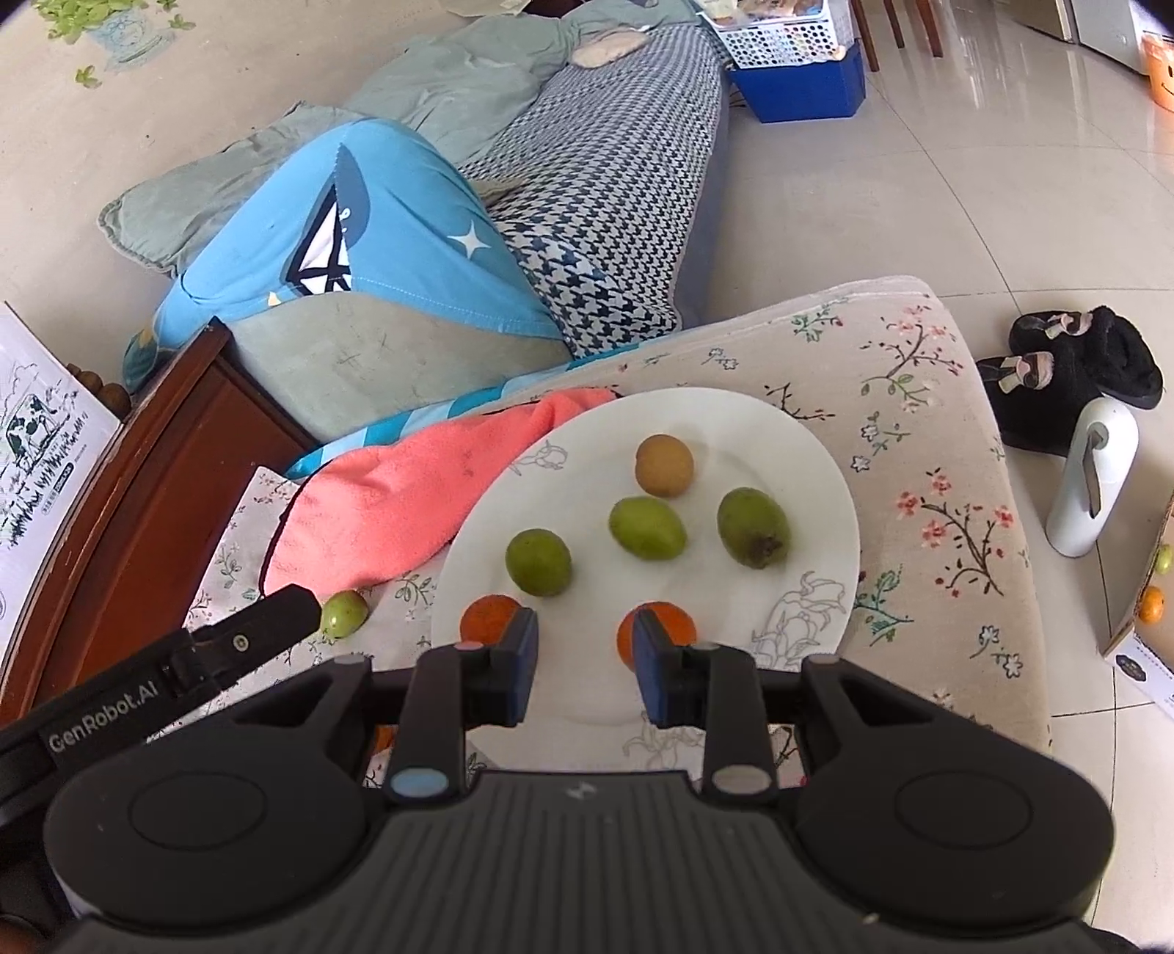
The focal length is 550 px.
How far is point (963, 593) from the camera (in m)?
0.169
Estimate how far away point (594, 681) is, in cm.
22.1
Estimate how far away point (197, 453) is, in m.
0.432
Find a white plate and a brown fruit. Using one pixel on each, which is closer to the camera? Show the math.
White plate: pixel (822, 470), depth ≈ 21.6 cm
Brown fruit: pixel (665, 464), depth ≈ 24.8 cm
Compare the depths: 21.6 < 24.8
Answer: white plate
